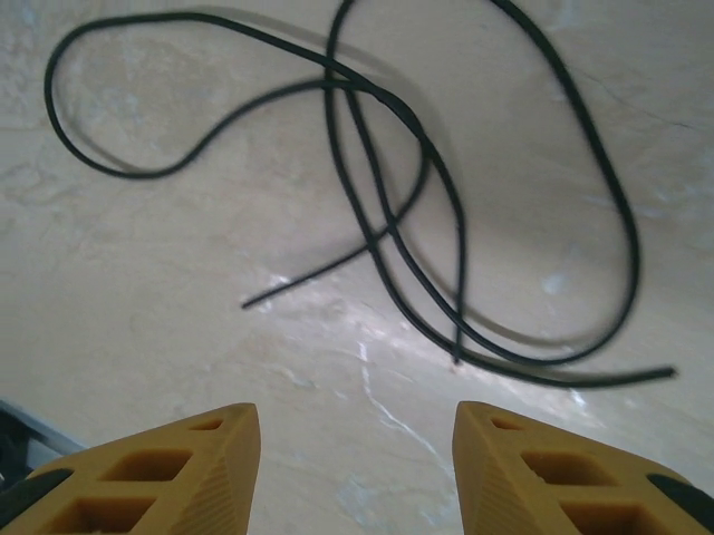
**Question:** Find out if the point at <128, 357> is farther than 60 centimeters from the camera
(Y/N)
**Answer:** N.

**Question:** Of the point at <325, 492> and the point at <710, 261>, which is a longer way from the camera?
**Answer:** The point at <325, 492>.

**Question:** Estimate the camera's range to the point at <253, 244>. A rough figure will do.
**Answer:** Around 19 centimeters.

**Question:** How far does the point at <401, 490> lie from the point of view of this shot? A rough figure will do.
**Answer:** Around 19 centimeters.

